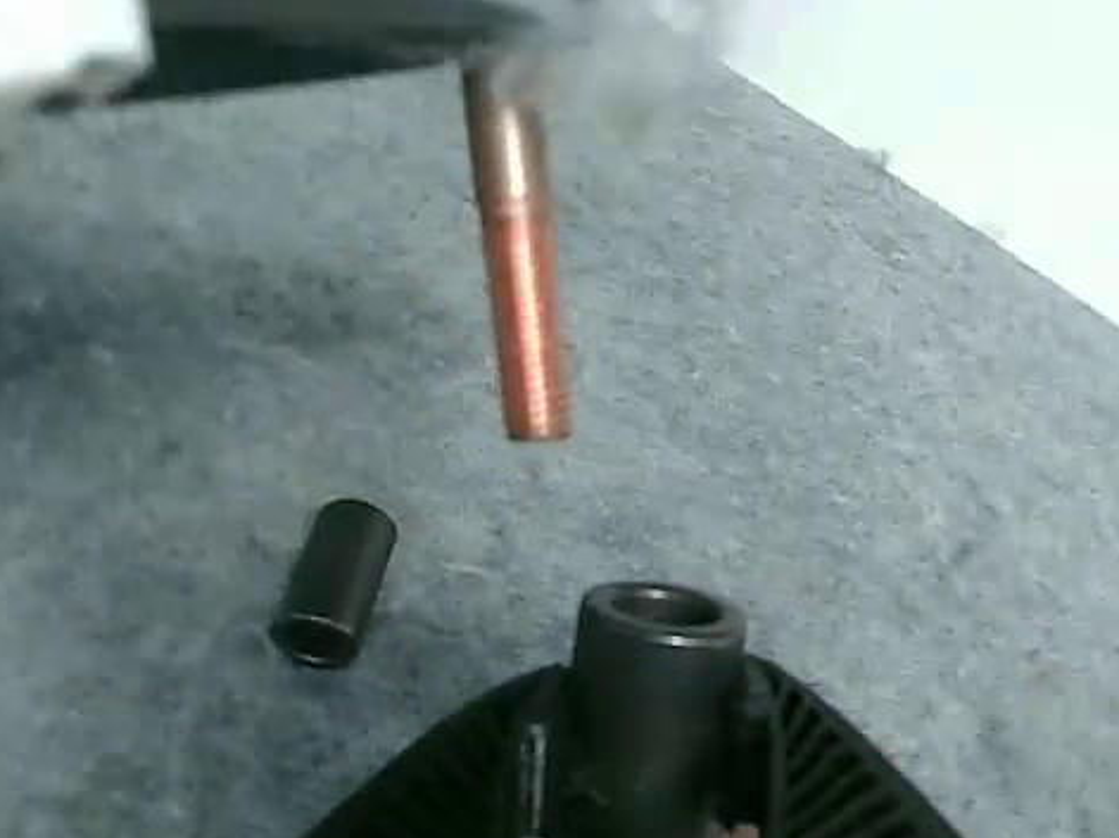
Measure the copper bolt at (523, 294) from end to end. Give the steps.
Physical size ≈ 3.8 cm
Opposite edges: (501, 92), (540, 437)
Size in pixels = √((540 − 501)² + (437 − 92)²) = 347 px
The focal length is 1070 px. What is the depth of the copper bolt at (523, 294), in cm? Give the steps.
Distance from the camera = focal length × physical size ÷ size in pixels = 1070 × 3.8 ÷ 347 = 11.7 cm
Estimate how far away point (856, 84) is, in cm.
46.8
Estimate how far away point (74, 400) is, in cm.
24.0
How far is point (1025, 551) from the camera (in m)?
0.318
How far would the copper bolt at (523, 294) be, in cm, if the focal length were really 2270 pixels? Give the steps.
Distance from the camera = focal length × physical size ÷ size in pixels = 2270 × 3.8 ÷ 347 = 24.9 cm
